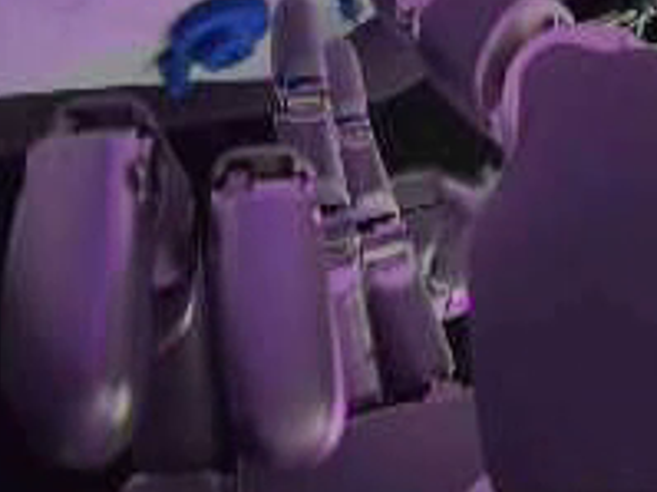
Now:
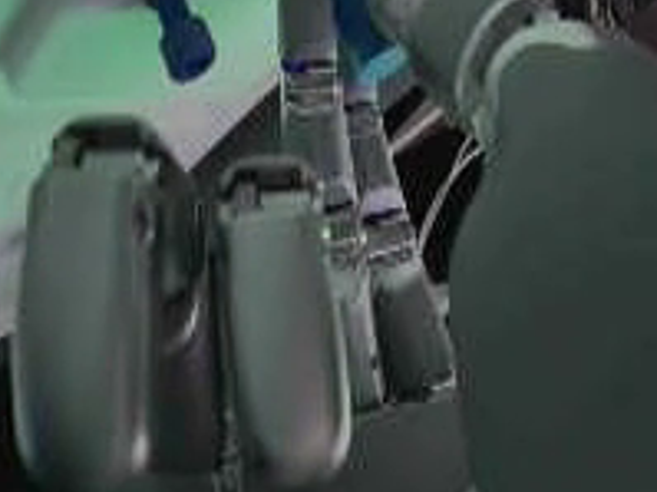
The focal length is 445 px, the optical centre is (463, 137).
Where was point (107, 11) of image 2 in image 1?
out of view
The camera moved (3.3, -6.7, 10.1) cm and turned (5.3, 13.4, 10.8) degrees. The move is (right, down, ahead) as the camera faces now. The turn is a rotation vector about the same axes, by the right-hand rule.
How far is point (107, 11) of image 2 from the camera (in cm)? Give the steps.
Same point in image 1: out of view, so can't triangulate
Depth by eye ≈ 8.6 cm
